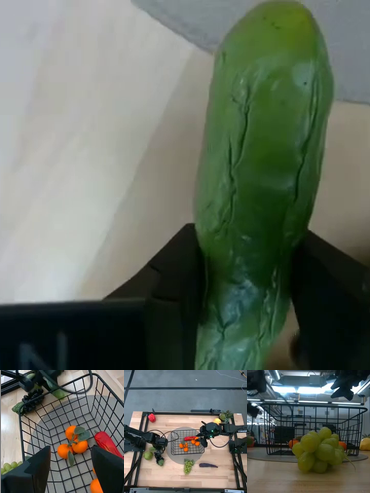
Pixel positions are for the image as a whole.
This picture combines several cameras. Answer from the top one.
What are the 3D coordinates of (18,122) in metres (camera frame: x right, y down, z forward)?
(-0.069, -0.026, 0.146)

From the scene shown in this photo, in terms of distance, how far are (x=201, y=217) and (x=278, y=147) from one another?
0.087ft

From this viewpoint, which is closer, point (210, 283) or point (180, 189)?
point (210, 283)

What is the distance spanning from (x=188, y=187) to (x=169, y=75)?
0.047 metres

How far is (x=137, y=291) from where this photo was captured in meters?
0.065

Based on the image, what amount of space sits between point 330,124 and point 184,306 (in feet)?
0.321

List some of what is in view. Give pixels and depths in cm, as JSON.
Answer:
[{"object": "green cucumber", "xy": [259, 176], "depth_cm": 7.7}]

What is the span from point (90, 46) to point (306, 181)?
10.0 cm

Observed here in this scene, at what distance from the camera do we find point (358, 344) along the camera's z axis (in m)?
0.061

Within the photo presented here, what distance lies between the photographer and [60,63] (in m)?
0.136

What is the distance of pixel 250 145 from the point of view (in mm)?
75

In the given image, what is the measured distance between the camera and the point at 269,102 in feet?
0.238

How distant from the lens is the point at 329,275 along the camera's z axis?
72 millimetres

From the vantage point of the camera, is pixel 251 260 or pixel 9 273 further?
pixel 9 273

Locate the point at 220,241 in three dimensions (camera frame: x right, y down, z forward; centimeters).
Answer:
(0.9, 1.4, 8.3)

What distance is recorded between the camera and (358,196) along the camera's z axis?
13.8 centimetres

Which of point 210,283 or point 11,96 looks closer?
point 210,283

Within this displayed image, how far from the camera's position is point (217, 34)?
4.80 inches
